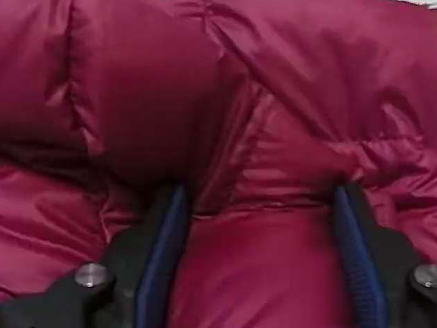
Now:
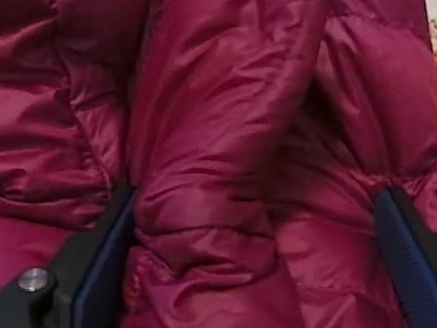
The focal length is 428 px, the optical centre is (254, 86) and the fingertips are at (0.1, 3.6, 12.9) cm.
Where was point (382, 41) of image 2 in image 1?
[426, 164]
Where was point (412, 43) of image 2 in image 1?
out of view
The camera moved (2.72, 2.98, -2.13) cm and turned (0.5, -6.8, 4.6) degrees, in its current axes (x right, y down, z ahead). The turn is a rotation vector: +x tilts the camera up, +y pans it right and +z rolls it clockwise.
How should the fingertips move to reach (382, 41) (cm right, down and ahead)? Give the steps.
Same point in image 1: (426, 164)
Lens distortion: too large to triangulate
Depth ≈ 11.0 cm
Right of the camera = (x - centre x) * depth / focal length = (382 - 254) * 11.0 / 428 = 3.3 cm
Down from the camera = (y - centre y) * depth / focal length = (41 - 86) * 11.0 / 428 = -1.2 cm
From the fingertips = (right, down, depth) - fingertips = (3.3, -1.2, 11.0) - (0.1, 3.6, 12.9) = (3.2, -4.8, -1.9) cm
Would closing now pinch that exact spot? no
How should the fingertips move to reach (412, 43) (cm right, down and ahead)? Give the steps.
Same point in image 1: out of view, so can't triangulate
Depth ≈ 11.2 cm
Right of the camera ≈ 4.4 cm
Down from the camera ≈ -1.2 cm
From the fingertips = (right, down, depth) - fingertips = (4.4, -1.2, 11.2) - (0.1, 3.6, 12.9) = (4.3, -4.8, -1.7) cm
Would closing now pinch that exact spot? no
